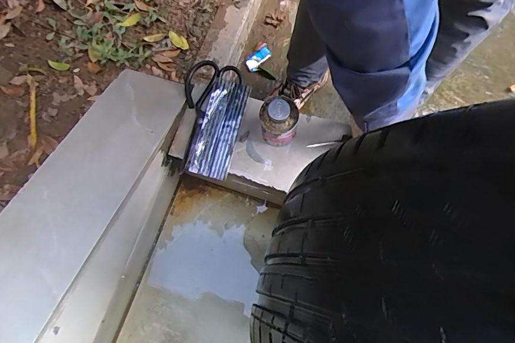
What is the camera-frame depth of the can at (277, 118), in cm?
58.8
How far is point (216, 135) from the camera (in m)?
0.645
